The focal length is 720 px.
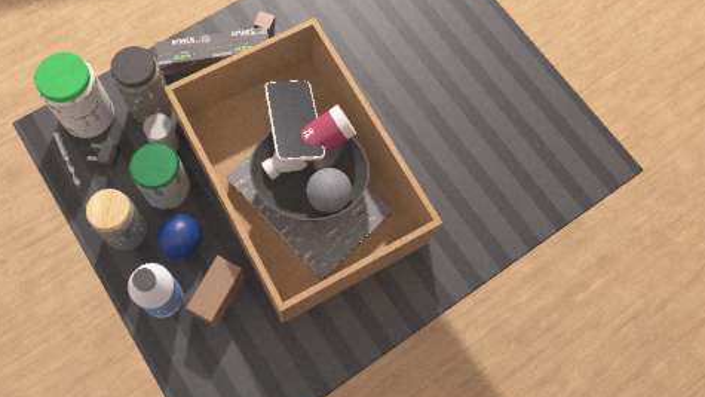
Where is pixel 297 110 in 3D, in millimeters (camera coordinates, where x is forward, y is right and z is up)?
(1091, -84, 134)

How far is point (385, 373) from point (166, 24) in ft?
3.962

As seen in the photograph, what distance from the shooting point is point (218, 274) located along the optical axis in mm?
1050

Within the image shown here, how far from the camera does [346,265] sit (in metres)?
1.129

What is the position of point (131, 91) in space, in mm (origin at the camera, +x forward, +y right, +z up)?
(1056, -331, 159)

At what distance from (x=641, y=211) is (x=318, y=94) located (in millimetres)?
1250

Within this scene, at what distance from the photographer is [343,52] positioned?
1242 millimetres

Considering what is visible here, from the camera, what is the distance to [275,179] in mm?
1115

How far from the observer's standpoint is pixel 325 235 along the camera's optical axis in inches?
43.80

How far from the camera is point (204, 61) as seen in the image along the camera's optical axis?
118.8cm

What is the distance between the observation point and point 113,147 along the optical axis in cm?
114.5

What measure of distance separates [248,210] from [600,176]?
578 mm

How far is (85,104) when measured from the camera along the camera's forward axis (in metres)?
1.063

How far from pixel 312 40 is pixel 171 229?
0.381m

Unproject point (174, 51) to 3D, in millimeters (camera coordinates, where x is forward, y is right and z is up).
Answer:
(1179, -298, 245)

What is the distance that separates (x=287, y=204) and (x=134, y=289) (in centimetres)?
25.5

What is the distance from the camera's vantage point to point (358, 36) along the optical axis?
1.253 meters
